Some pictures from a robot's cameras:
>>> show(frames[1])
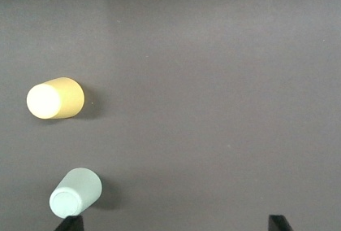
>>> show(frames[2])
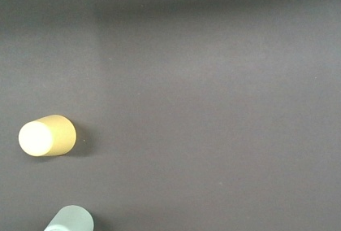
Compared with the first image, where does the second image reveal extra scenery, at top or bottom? Top
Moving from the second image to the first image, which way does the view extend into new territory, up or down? Down
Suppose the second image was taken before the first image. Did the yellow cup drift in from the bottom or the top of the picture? The bottom
